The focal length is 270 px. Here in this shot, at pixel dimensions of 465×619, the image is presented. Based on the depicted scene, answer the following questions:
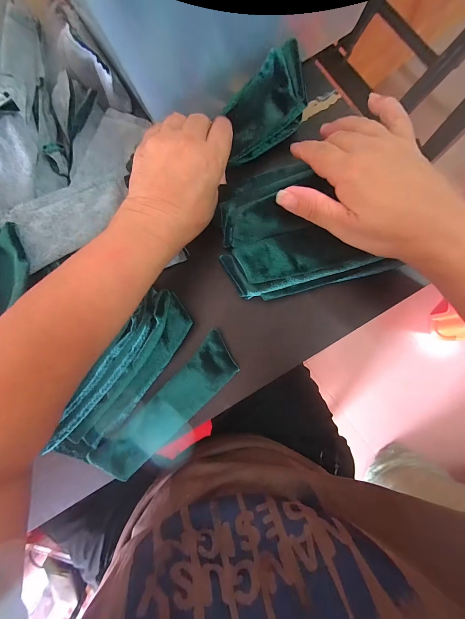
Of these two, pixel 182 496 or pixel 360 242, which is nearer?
pixel 360 242

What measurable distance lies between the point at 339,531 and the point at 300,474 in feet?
0.31

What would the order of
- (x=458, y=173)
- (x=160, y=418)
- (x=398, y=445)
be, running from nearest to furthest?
(x=160, y=418) < (x=398, y=445) < (x=458, y=173)

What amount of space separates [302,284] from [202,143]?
14.8 cm

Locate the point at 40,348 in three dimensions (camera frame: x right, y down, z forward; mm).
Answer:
(-118, 24, 164)

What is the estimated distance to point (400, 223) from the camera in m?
0.18

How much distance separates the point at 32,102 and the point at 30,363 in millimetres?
242

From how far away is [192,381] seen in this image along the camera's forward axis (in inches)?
10.39

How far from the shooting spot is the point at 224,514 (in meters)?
0.25

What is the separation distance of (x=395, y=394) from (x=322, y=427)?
0.61 meters

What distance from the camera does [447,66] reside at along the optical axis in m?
0.40

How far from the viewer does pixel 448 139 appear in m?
0.39

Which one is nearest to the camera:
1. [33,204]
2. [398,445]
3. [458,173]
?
[33,204]

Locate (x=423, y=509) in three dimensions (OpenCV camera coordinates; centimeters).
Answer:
(16.2, 17.0, 22.6)

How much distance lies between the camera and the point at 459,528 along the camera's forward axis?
202mm

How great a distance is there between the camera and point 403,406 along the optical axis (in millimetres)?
856

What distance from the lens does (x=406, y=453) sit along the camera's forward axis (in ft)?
2.81

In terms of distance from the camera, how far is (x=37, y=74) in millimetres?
244

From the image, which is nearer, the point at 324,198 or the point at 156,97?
the point at 324,198

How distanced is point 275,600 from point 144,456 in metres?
0.15

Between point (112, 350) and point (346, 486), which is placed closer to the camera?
point (112, 350)

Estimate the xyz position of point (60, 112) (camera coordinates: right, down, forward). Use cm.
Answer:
(-17.0, -19.5, 26.2)

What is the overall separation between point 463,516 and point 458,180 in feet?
4.60
